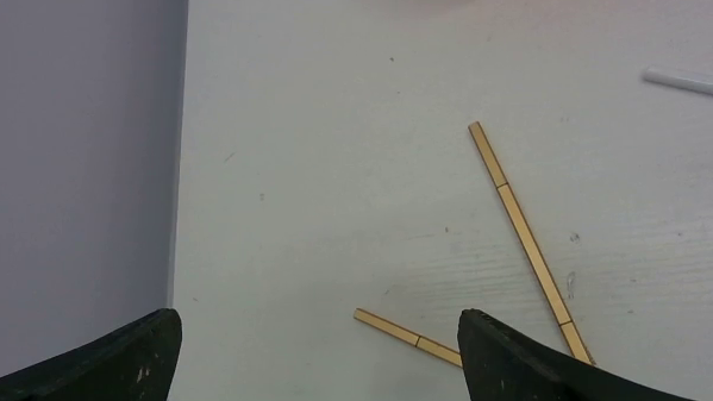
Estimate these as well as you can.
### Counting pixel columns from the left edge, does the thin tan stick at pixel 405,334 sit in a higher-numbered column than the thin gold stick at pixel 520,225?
no

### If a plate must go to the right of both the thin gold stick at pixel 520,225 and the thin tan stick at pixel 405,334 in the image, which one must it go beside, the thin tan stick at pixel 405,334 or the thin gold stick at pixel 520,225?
the thin gold stick

